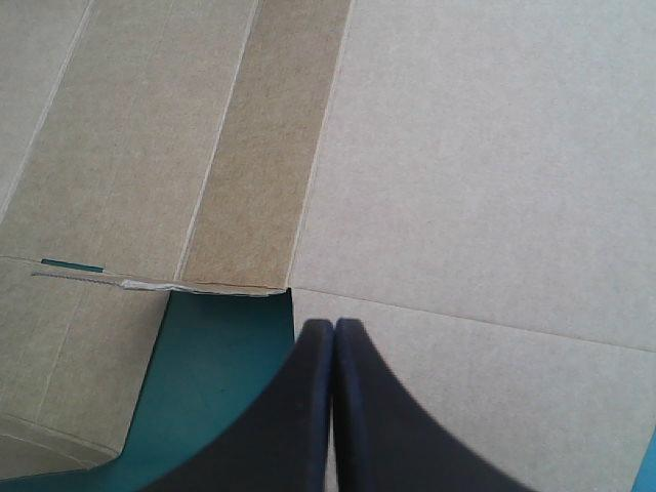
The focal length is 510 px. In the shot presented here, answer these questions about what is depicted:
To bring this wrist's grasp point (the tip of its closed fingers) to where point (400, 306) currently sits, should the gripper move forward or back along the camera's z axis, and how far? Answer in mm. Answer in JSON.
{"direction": "forward", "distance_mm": 144}

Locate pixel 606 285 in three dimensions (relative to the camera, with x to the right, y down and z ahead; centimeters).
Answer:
(13.1, 3.0, 24.0)

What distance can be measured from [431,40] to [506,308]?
0.572ft

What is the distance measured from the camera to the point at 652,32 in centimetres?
27.6

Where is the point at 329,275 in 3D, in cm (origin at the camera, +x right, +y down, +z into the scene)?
(0.1, 3.0, 28.7)

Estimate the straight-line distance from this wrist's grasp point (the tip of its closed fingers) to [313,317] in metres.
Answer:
0.160

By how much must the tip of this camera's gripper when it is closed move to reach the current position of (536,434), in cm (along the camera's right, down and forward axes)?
(9.2, 6.2, 10.4)

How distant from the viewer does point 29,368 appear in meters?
0.332

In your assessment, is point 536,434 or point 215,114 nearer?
point 536,434

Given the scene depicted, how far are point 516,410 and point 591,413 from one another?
3.1 cm

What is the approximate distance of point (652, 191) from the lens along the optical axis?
9.76 inches

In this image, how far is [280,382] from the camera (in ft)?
0.290

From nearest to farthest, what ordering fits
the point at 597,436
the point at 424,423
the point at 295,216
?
the point at 424,423 → the point at 597,436 → the point at 295,216

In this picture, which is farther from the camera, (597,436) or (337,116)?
(337,116)

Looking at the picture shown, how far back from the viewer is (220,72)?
36.8 centimetres

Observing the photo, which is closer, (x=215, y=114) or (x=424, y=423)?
(x=424, y=423)

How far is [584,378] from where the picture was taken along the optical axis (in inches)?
9.00

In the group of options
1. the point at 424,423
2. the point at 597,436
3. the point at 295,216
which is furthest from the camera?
the point at 295,216

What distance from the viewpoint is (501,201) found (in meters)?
0.270

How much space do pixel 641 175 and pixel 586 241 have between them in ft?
0.141

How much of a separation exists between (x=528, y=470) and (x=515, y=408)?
0.026 meters

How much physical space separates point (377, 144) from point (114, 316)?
19.9 cm

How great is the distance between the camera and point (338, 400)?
0.096m

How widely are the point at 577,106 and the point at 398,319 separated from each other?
150 millimetres

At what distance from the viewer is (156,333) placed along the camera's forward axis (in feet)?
1.015

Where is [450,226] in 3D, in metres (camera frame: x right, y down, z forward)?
(0.067, 0.002, 0.274)

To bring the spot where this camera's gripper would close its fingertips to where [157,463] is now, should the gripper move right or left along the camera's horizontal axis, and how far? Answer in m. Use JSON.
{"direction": "left", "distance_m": 0.094}
